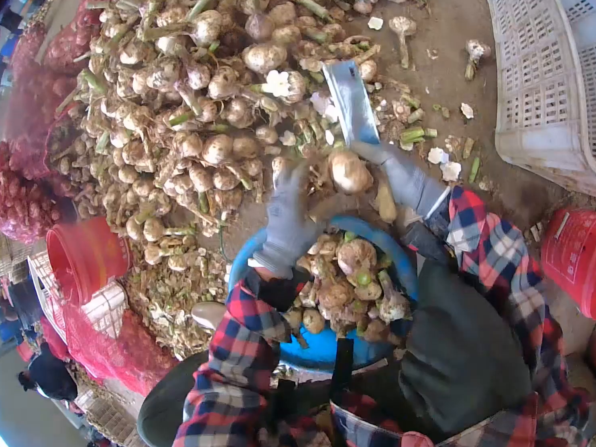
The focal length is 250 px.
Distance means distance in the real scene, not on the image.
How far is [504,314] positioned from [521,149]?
1.118 ft

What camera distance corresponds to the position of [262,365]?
279 millimetres

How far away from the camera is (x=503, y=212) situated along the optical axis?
17.39 inches

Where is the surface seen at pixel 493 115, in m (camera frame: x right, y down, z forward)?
(0.448, -0.253, 0.392)

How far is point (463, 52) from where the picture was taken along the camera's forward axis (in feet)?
1.20

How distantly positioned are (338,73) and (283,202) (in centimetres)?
19.4

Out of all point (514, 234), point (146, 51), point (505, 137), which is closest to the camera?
point (514, 234)

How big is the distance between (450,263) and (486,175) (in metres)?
0.31

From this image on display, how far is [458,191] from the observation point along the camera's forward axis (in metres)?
0.25

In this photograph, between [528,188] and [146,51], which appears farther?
[528,188]

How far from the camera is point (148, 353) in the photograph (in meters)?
0.67

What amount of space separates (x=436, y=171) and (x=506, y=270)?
0.976 ft

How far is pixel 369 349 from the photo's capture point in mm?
471

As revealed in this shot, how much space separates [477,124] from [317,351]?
644 millimetres

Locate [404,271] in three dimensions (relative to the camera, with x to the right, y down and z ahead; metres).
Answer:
(0.185, 0.084, 0.397)

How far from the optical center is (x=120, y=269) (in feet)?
2.13

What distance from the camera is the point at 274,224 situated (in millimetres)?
296

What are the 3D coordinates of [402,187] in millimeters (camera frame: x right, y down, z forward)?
(130, -45, 287)

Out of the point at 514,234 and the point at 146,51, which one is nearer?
the point at 514,234

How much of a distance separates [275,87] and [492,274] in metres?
0.42

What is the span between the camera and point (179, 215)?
2.092 ft

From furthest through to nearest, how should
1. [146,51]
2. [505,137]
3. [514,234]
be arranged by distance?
[505,137], [146,51], [514,234]

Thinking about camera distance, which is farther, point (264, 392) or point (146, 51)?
point (146, 51)
